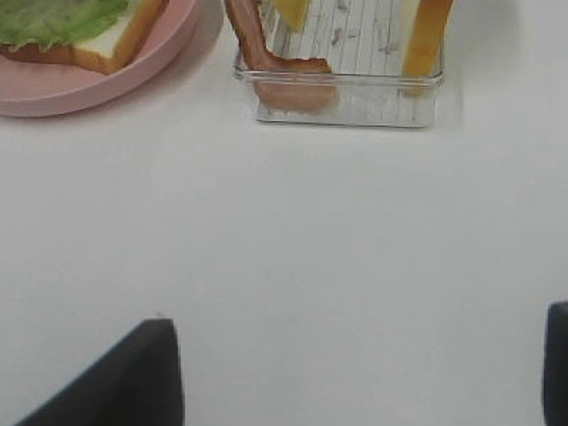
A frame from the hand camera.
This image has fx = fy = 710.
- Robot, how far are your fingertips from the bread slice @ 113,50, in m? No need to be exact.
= 0.43
